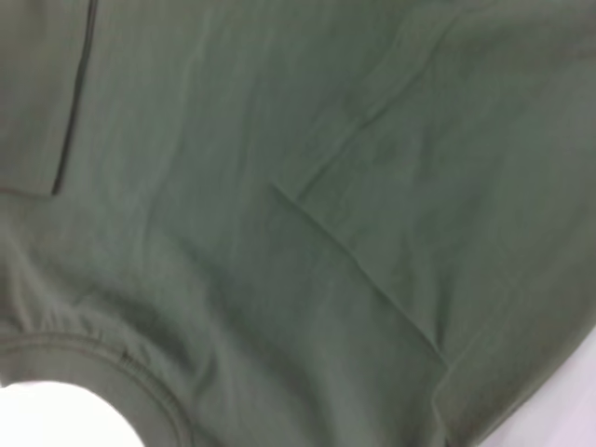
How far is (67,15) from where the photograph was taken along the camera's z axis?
0.381 metres

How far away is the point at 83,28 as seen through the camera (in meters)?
0.373
